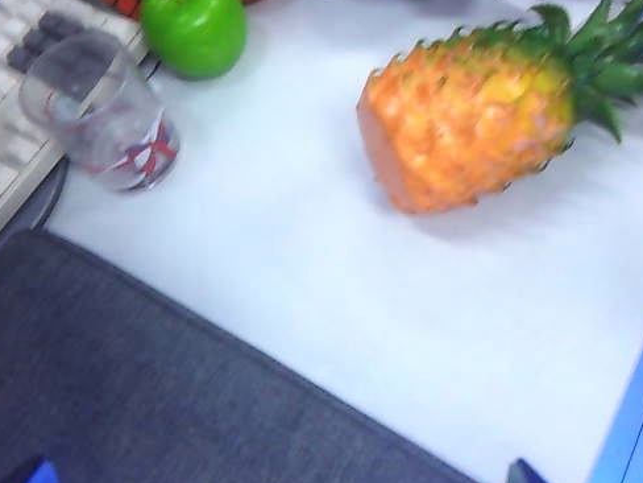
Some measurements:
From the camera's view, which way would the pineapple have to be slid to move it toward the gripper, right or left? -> Left
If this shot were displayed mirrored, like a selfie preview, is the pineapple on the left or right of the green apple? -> Left
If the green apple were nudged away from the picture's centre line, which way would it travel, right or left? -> Left
